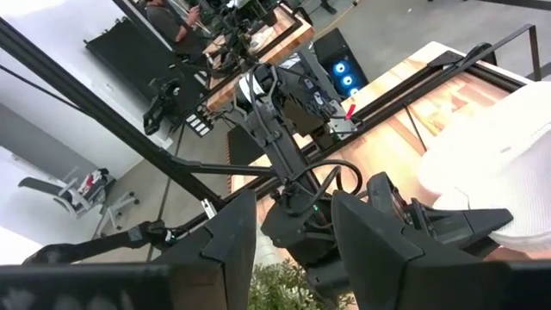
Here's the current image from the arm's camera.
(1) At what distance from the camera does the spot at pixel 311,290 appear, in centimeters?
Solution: 35.5 centimeters
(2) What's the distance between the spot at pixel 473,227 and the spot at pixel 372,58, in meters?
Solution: 2.549 meters
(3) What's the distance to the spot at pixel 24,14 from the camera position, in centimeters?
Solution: 328.7 centimeters
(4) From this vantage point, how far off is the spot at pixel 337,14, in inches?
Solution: 146.4 inches
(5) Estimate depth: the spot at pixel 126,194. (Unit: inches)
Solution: 153.3 inches
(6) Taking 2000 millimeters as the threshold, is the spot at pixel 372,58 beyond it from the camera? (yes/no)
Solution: yes
